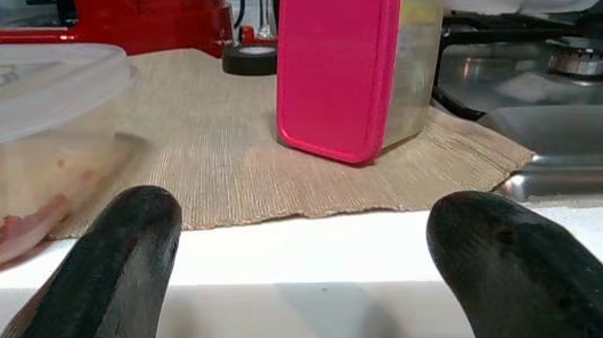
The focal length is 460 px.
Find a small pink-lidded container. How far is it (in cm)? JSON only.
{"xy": [359, 22], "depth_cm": 20.7}
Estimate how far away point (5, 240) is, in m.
0.160
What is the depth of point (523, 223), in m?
0.076
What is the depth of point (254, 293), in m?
0.157
